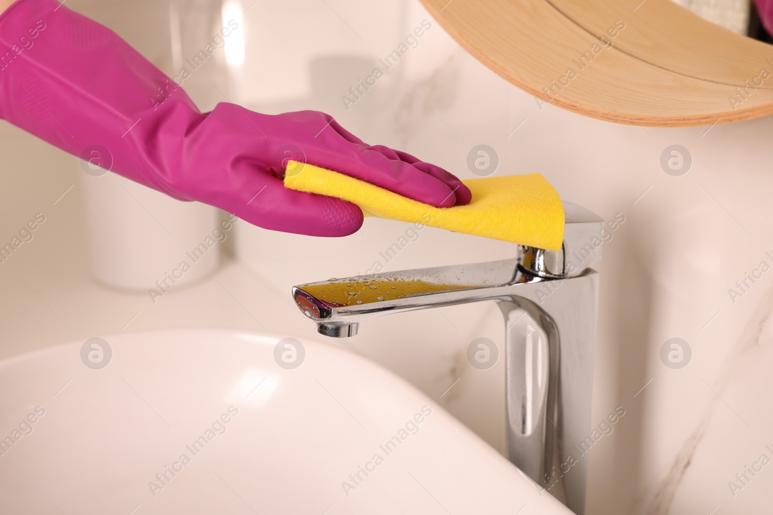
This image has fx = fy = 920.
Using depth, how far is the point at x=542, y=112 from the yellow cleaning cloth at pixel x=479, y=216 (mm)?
177 mm
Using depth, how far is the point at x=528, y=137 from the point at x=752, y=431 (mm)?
258 mm
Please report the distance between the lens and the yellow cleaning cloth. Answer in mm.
521 mm
